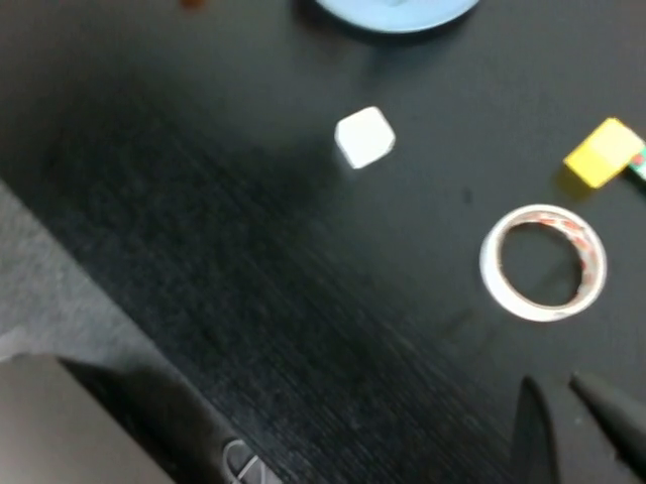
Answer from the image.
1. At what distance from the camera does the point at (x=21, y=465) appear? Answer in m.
~0.716 meters
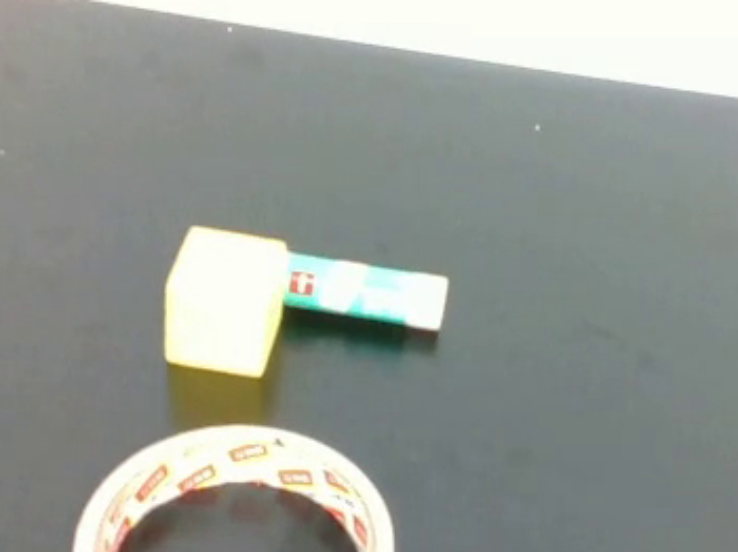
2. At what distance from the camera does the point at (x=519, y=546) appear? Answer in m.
~0.410 meters
